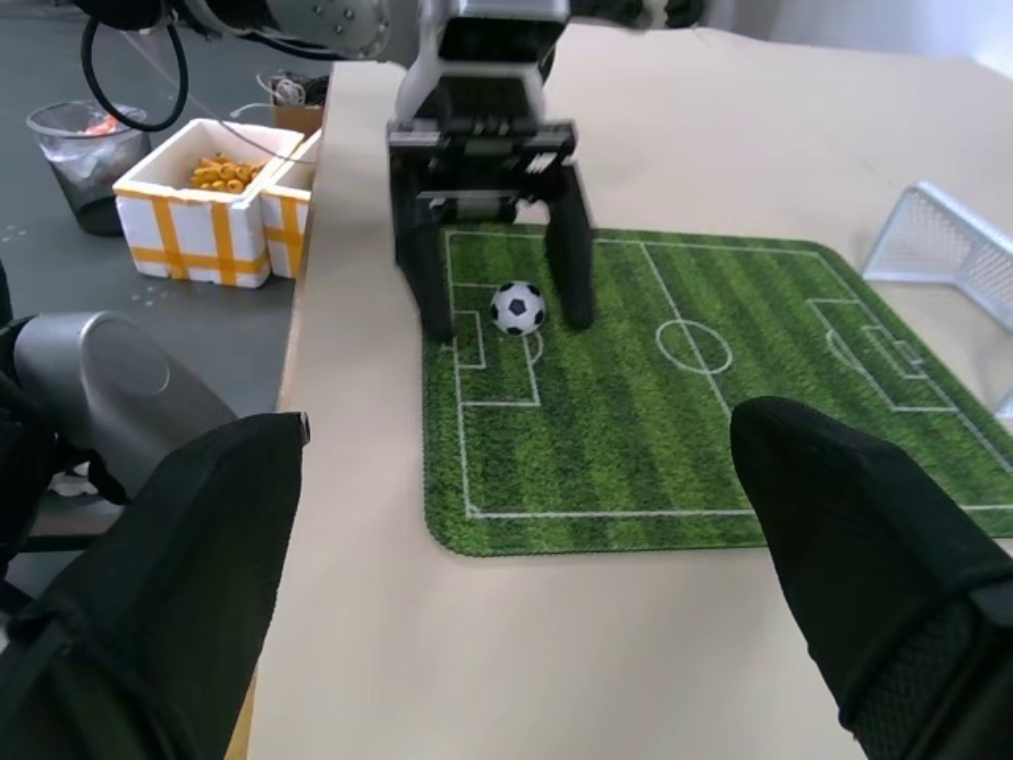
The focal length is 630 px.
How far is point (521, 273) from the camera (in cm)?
29.2
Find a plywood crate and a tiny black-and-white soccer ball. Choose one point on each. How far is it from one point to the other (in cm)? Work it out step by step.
Plywood crate: at (187, 233), depth: about 144.6 cm
Tiny black-and-white soccer ball: at (518, 304), depth: about 24.7 cm
Difference across the image: about 79.2 cm
Depth difference = 144.6 - 24.7 = 119.9 cm
Distance = sqrt(difference across the image^2 + depth difference^2) = sqrt(79.2^2 + 119.9^2) = 143.7 cm
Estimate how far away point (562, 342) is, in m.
0.257
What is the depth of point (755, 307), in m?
0.295
